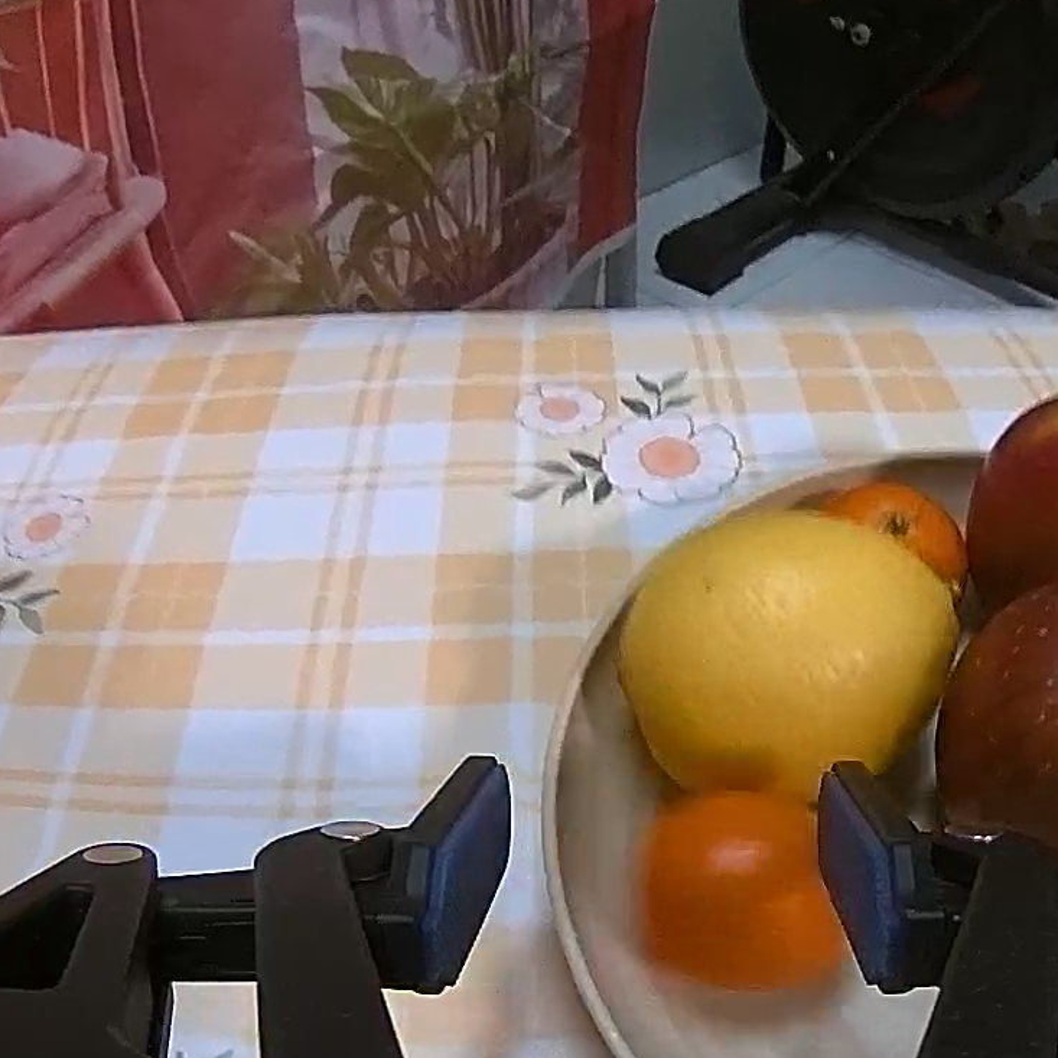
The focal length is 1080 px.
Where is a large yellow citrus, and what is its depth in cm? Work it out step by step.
Pixel: (788, 643)
Edge pixels: (620, 637), (947, 671)
Apparent size = sqrt((947 - 620)^2 + (671 - 637)^2) = 329 px
True size ≈ 5.9 cm
Depth = focal length * true size / apparent size = 1080 * 5.9 / 329 = 19.4 cm
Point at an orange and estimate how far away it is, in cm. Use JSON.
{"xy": [732, 897], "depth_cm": 16.3}
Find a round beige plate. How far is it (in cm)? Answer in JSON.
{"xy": [667, 1026], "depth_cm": 16.7}
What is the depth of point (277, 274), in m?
0.65
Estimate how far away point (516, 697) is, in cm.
23.8
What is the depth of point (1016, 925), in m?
0.08
